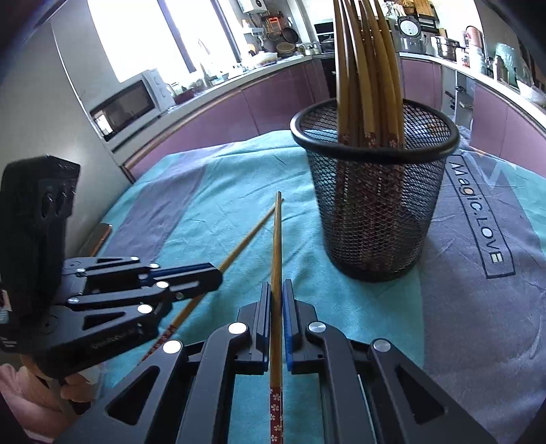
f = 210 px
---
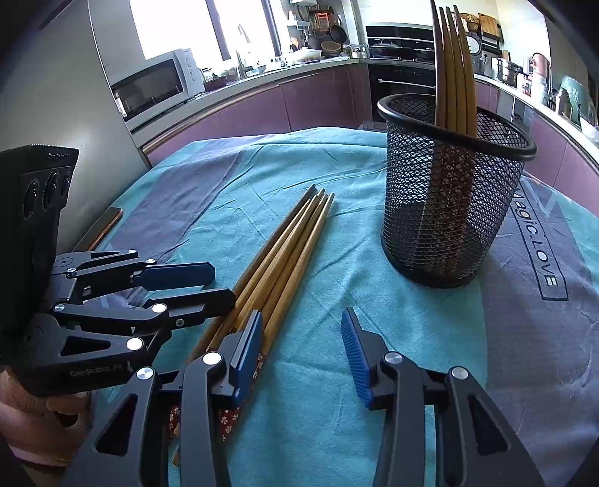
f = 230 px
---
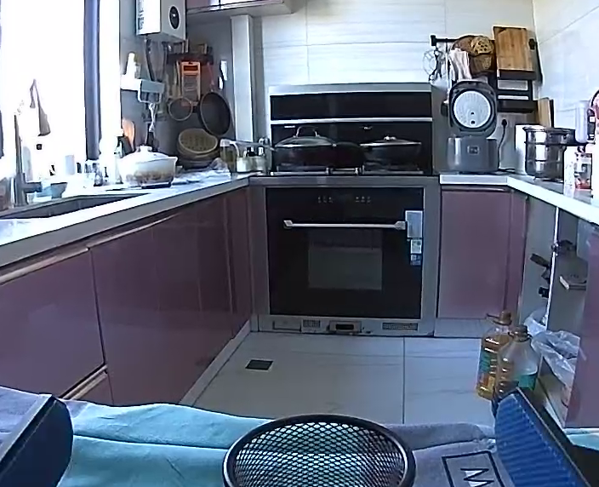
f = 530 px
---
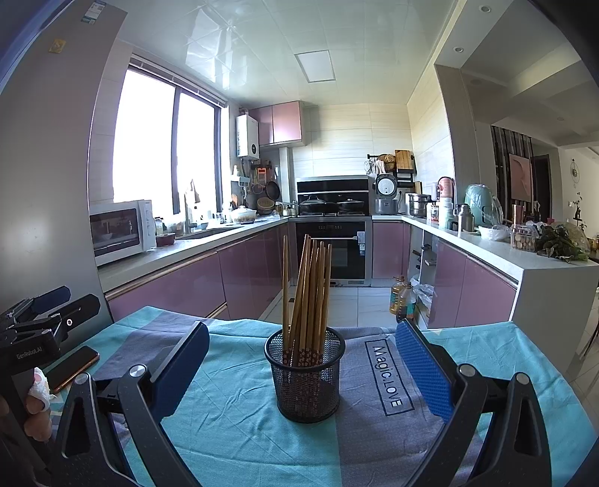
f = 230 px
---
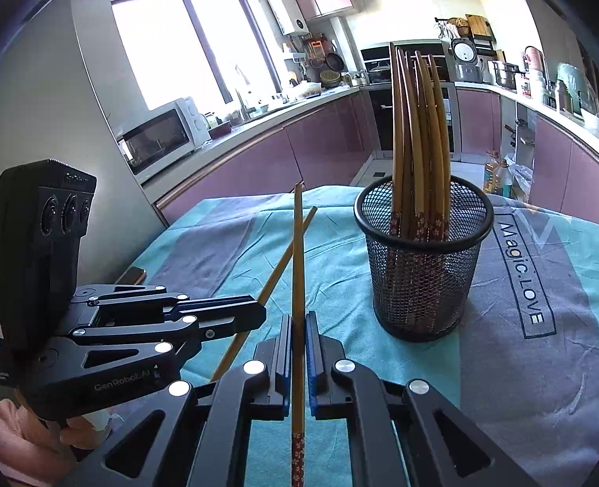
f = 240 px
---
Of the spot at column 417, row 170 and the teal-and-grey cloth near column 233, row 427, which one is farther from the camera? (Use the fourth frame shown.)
spot at column 417, row 170
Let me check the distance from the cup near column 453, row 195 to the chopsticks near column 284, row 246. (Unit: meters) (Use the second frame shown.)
0.108
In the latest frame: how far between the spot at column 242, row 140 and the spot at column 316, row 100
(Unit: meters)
0.729
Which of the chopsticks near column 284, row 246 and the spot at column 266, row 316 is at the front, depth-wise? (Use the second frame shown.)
spot at column 266, row 316
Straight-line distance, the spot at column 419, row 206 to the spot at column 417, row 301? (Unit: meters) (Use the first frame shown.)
0.069
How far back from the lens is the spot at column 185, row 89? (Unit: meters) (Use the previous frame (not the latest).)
1.525
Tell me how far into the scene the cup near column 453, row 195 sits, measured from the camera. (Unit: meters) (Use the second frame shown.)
0.090
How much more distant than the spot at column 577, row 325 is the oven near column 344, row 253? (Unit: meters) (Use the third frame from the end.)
0.978
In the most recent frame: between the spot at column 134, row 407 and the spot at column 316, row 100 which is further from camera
spot at column 316, row 100
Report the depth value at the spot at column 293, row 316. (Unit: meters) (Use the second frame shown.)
0.137
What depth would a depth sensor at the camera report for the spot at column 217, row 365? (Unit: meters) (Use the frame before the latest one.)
0.332
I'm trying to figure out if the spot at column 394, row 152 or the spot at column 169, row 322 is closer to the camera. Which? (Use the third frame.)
spot at column 169, row 322
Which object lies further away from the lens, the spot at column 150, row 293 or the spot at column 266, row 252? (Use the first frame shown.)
spot at column 266, row 252
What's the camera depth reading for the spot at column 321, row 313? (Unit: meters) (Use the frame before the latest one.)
0.281
